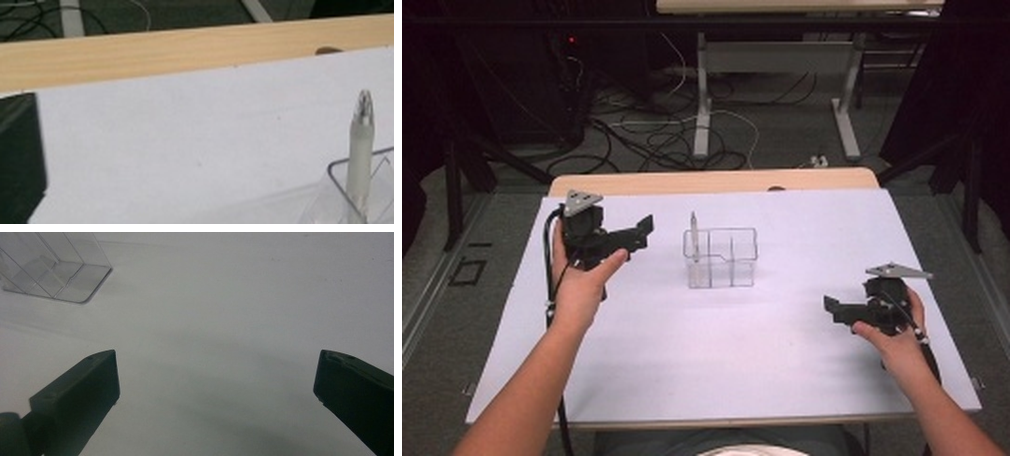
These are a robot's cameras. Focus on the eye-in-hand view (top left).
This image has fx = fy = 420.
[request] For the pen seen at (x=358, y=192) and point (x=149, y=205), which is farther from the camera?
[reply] point (x=149, y=205)
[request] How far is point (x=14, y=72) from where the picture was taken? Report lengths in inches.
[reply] 16.0 inches
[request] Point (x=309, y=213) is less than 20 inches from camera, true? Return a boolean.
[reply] true
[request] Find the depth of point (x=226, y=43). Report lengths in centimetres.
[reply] 48.6 centimetres
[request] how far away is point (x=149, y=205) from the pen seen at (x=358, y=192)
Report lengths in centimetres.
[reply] 14.9 centimetres
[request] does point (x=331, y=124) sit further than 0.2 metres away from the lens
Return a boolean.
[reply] true
